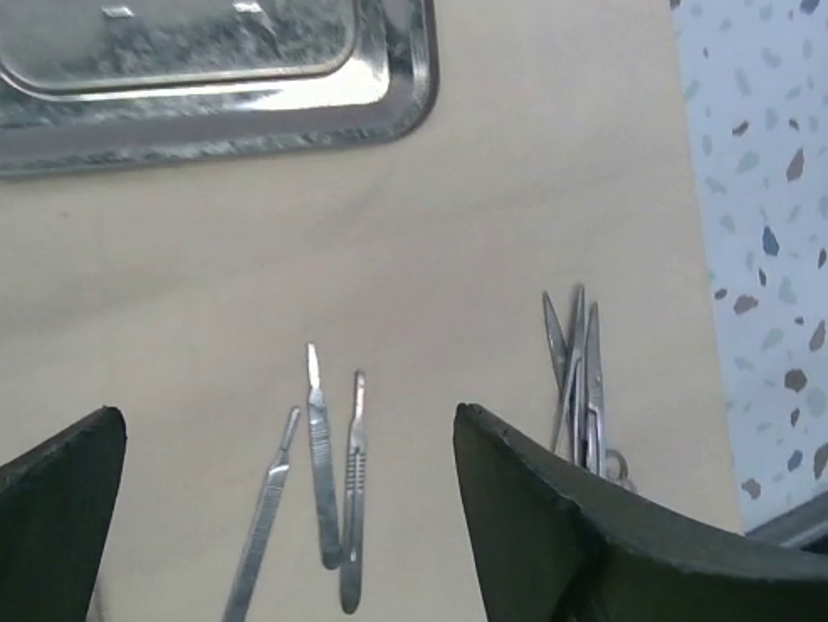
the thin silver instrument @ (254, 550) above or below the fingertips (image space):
Below.
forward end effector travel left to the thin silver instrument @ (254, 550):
5 cm.
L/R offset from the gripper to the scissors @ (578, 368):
16 cm to the right.
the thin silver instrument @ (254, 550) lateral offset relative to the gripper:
3 cm to the left.
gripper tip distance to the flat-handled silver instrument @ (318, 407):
20 cm.
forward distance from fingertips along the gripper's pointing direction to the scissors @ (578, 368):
15 cm.
